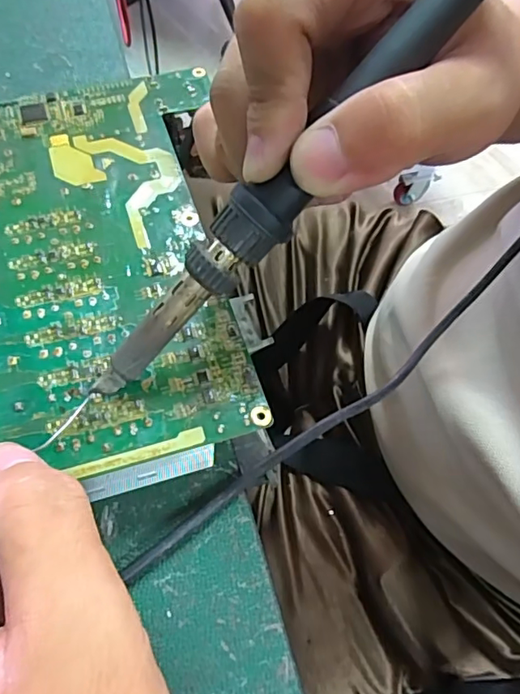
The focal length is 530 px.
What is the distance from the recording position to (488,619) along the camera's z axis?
391mm

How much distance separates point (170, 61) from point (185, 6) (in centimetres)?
16.5

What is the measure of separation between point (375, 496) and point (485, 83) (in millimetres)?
326

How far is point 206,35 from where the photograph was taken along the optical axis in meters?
1.61

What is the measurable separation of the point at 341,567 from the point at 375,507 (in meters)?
0.05

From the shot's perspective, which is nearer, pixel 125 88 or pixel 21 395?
pixel 21 395

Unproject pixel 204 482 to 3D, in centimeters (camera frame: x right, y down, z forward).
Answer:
(-2.4, 5.5, 21.3)

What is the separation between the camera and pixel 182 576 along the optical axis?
19.6cm

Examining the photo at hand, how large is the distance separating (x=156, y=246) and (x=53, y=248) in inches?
1.70

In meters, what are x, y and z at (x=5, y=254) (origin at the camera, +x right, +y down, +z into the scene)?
(-0.108, -0.038, 0.214)

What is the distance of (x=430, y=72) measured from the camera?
0.14m

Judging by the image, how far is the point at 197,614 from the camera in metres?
0.19

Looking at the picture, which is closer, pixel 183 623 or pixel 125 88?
pixel 183 623

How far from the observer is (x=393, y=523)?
40.0 centimetres

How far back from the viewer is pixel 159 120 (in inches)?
10.24

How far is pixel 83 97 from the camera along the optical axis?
0.856ft

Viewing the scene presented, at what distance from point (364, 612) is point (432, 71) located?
0.35m

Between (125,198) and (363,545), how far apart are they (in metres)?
0.30

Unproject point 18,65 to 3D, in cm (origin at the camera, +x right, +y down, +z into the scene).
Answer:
(-15.2, -17.3, 31.9)

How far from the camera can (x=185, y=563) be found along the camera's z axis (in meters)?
0.20
